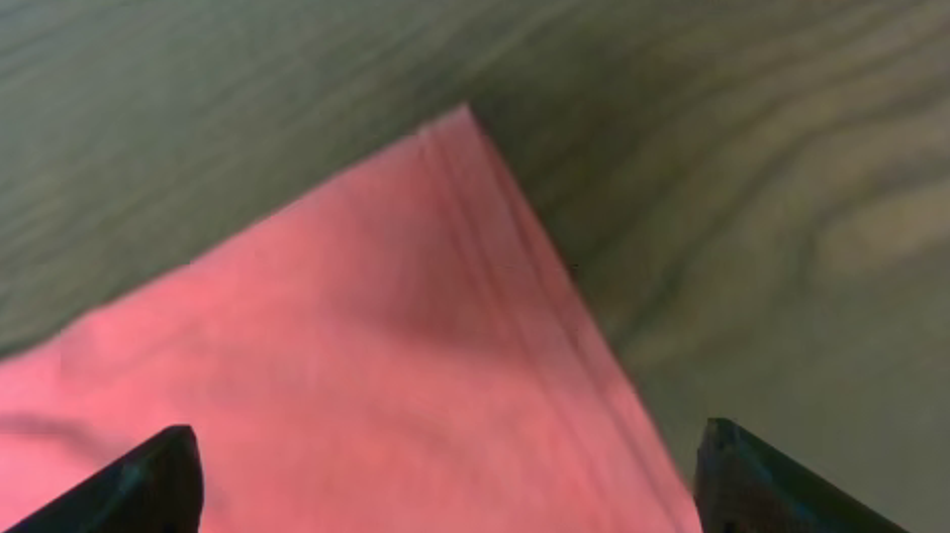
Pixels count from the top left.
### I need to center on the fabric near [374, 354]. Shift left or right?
left

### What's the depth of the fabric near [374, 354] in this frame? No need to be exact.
20 centimeters

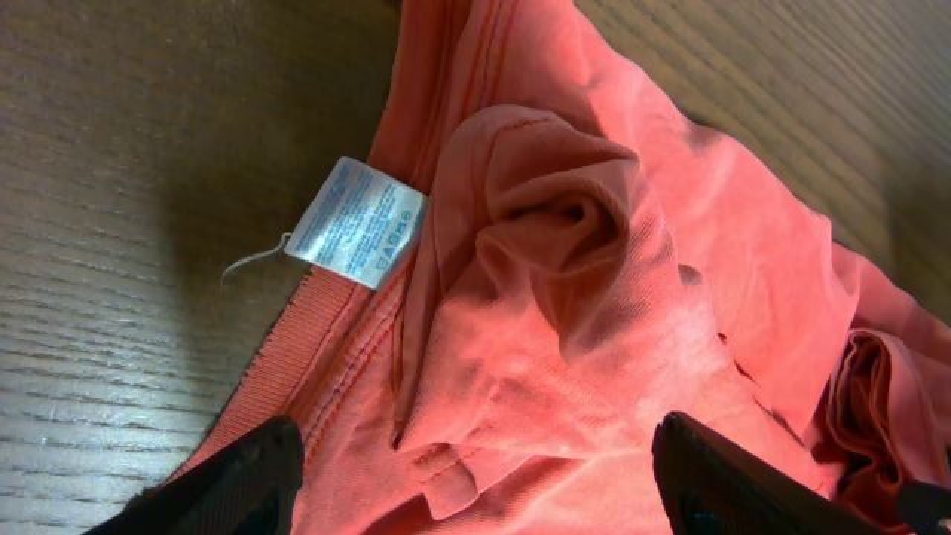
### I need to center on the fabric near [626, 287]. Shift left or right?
right

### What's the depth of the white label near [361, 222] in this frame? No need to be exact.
14 centimeters

